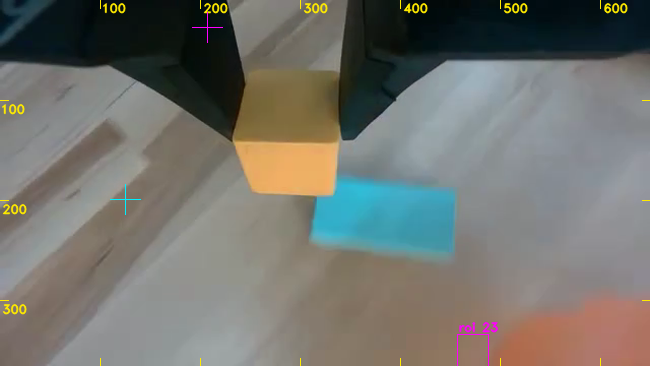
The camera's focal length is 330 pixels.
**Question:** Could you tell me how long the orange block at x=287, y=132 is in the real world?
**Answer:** 1.6 inches

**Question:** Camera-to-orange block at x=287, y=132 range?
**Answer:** 3.5 inches

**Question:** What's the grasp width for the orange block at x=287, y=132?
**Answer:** 1.1 inches

